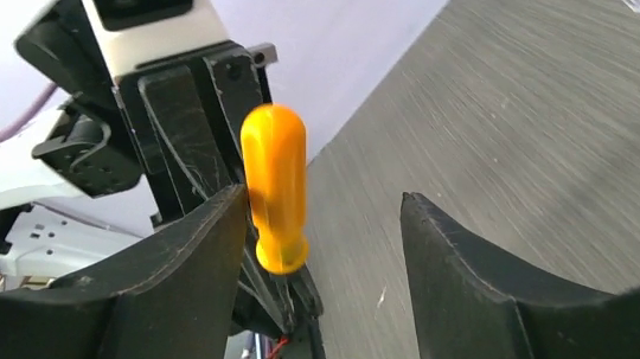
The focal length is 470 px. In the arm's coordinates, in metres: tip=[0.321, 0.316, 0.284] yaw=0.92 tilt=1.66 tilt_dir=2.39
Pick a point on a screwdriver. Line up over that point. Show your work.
Screwdriver: pixel (273, 134)
Spot straight below the gripper: (322, 195)
Offset right in the picture ~ 0.008 m, ignoring height (the point only appears left of the landing spot because of the viewpoint)
Offset up in the picture ~ 0.002 m
Picture right, in the arm's axes = (cos(yaw), sin(yaw)) = (cos(0.92), sin(0.92)) = (0.606, 0.796)
Picture up, in the arm's axes = (-sin(yaw), cos(yaw)) = (-0.796, 0.606)
Move = offset right * picture right + offset up * picture up = 0.008 * (0.606, 0.796) + 0.002 * (-0.796, 0.606) = (0.003, 0.008) m
New position = tip + move = (0.321, 0.316) + (0.003, 0.008) = (0.324, 0.324) m
Length of the move = sqrt(0.003**2 + 0.008**2) = 0.009 m
Lined up to begin with (within 0.02 m)? 0.009 < 0.02, so yes
